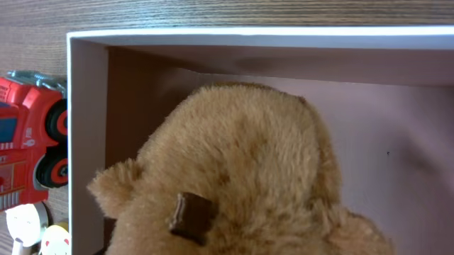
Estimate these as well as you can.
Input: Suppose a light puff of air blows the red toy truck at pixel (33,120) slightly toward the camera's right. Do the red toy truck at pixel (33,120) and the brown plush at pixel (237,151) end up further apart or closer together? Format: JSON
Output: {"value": "closer together"}
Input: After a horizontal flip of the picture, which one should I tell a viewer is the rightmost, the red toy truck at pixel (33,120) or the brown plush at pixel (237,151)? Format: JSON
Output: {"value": "the red toy truck"}
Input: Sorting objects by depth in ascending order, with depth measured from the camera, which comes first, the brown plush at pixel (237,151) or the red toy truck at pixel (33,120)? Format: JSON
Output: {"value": "the brown plush"}
